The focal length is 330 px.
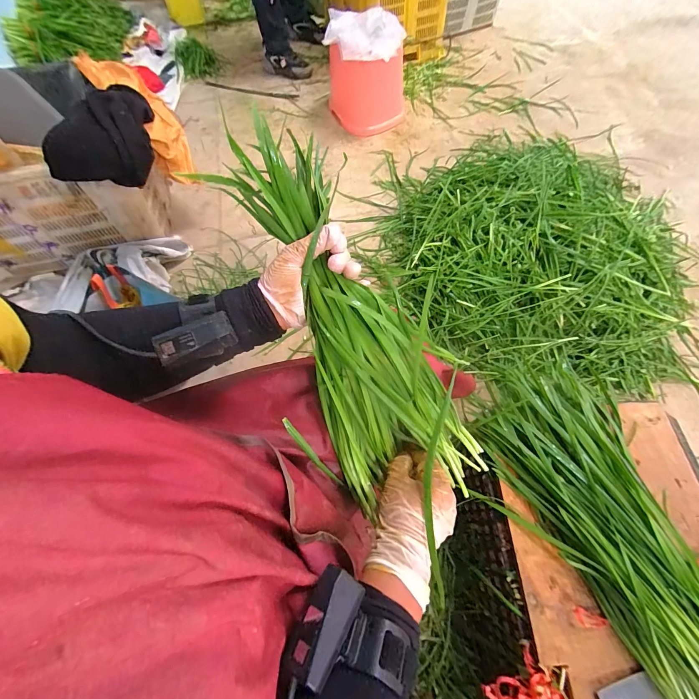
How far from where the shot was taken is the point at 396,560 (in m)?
0.301

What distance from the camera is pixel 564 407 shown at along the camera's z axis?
0.540 meters

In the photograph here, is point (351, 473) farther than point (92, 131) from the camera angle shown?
No

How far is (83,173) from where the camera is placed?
0.786 meters

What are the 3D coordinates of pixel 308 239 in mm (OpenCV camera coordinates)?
(-41, -112, 332)

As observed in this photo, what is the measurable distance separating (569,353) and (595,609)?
0.612 meters

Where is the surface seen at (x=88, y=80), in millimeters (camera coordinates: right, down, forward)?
(-736, -760, 927)

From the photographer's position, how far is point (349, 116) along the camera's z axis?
4.730ft

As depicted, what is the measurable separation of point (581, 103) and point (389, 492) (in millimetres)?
1911

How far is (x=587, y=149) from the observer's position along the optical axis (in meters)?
1.320

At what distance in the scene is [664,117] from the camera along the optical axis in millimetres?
1379

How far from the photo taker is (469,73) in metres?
1.562

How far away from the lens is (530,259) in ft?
2.969

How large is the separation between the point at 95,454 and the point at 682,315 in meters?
1.320

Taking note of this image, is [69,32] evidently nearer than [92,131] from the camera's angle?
No

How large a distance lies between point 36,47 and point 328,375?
7.846 feet

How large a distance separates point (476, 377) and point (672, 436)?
0.408 metres

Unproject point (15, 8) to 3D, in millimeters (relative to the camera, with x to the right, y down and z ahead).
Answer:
(-1605, -1637, 1578)

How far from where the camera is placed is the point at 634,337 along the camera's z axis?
0.869 m

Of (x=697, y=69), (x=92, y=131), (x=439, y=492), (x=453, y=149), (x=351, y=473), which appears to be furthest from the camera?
(x=697, y=69)

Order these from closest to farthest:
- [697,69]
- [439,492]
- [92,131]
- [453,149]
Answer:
[439,492], [92,131], [453,149], [697,69]

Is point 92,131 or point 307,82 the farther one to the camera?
point 307,82

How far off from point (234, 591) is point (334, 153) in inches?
58.50
